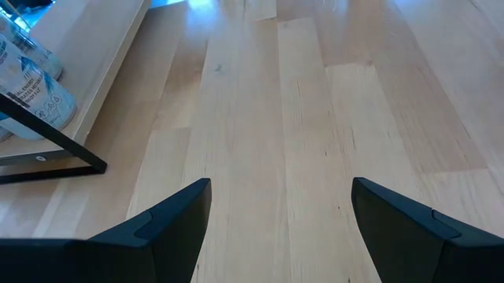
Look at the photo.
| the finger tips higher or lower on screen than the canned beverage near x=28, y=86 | lower |
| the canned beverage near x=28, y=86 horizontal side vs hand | left |
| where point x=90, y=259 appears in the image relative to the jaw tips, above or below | below |
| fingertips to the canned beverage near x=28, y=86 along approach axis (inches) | 4.2 |
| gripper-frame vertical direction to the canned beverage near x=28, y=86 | up |
